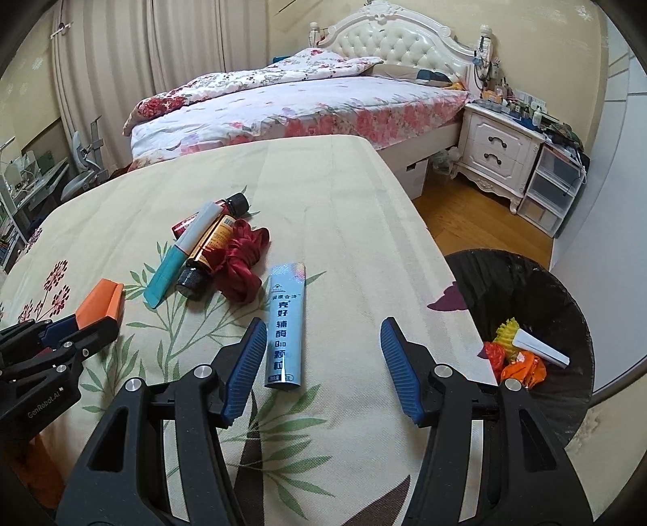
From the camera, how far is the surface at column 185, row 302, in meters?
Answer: 0.154
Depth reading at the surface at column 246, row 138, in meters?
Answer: 0.506
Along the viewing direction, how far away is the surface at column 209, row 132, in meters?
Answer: 0.467
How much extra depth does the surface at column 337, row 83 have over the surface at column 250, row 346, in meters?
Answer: 0.892
